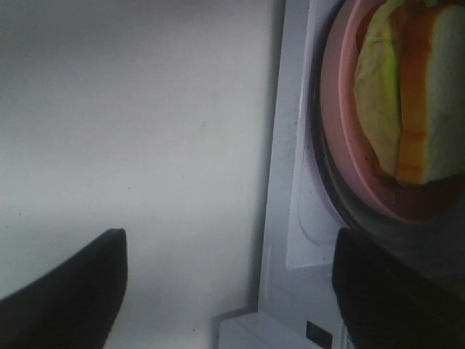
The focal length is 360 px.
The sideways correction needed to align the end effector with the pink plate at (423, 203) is 169 millimetres right.
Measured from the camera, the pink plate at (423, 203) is 317 millimetres away.
